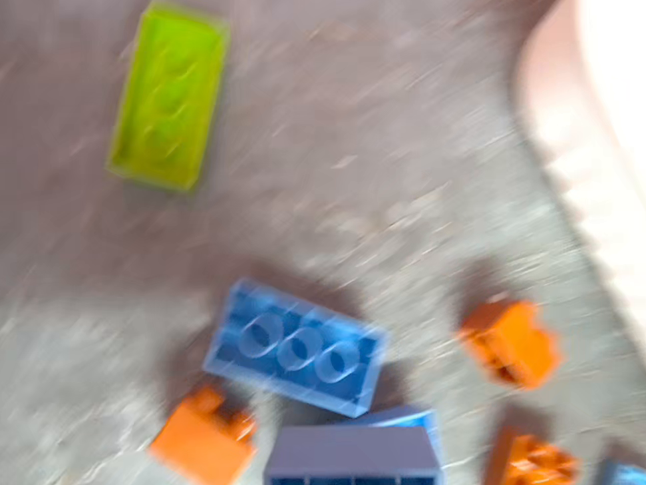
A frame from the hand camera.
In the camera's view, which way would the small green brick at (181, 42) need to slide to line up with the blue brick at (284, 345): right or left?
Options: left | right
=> right
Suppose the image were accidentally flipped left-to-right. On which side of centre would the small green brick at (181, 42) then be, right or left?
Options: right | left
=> right
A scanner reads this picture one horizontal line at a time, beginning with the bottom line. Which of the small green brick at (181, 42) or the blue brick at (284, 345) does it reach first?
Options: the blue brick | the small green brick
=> the blue brick
